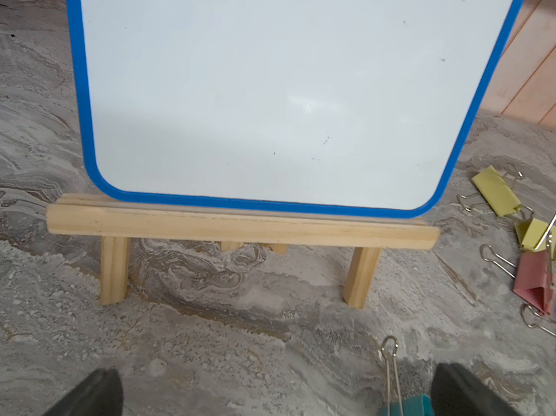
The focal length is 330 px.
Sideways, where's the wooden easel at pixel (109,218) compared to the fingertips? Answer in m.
Left 0.086 metres.
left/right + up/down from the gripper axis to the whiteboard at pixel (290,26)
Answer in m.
Right 0.006 metres, up 0.082 metres.
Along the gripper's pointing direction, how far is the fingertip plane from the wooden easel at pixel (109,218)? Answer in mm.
83 millimetres.
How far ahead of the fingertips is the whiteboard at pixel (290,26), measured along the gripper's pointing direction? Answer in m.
0.104 metres.
